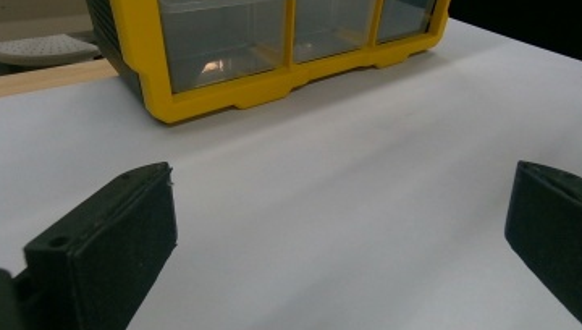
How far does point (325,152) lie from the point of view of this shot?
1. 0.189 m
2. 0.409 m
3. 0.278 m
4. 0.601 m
3
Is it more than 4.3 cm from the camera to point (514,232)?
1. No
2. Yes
2
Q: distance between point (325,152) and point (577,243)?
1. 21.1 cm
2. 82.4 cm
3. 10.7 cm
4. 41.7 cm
1
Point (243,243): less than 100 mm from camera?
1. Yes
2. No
2
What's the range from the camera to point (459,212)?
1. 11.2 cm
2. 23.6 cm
2
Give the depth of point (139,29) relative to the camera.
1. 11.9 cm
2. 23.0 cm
2
